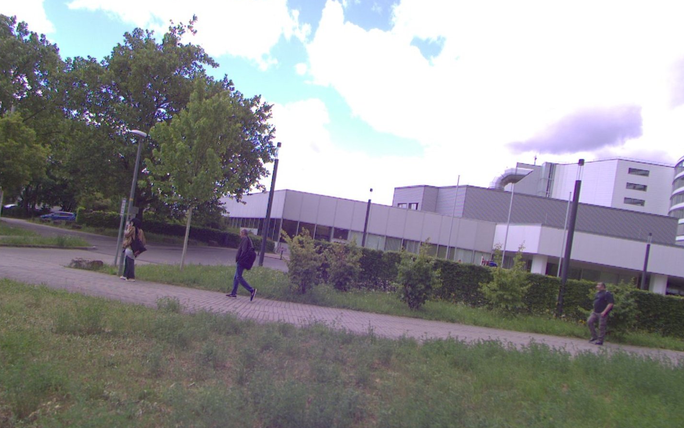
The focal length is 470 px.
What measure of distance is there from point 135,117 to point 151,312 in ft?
76.4

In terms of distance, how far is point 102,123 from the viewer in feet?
89.8

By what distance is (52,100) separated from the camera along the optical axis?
98.7 ft

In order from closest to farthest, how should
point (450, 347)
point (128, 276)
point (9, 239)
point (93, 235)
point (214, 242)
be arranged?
point (450, 347), point (128, 276), point (9, 239), point (93, 235), point (214, 242)

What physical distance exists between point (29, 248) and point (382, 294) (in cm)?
1496

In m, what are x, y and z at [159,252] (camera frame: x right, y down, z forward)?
(-10.36, 2.07, 26.42)

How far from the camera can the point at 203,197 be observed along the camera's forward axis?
51.8 ft

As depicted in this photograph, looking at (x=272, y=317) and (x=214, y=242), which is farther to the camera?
(x=214, y=242)

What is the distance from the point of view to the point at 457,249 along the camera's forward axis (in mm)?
44601

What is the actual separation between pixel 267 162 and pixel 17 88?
16.6 meters

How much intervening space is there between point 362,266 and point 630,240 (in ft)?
104

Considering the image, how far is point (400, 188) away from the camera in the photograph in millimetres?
57538

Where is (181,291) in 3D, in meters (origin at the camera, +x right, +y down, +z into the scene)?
(-4.07, 1.89, 11.74)

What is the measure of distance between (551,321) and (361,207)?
102 feet

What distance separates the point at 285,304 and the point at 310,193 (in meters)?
33.5

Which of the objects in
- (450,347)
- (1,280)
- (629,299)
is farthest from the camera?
(629,299)

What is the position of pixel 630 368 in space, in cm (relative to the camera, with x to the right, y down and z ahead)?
(408, 212, 679)

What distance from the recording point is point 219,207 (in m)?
38.7

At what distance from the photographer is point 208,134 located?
14976mm

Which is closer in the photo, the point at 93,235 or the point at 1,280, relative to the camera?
the point at 1,280

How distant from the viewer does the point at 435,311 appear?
1442 cm

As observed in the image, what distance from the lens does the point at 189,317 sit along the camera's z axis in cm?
779

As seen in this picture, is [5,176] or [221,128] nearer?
[221,128]
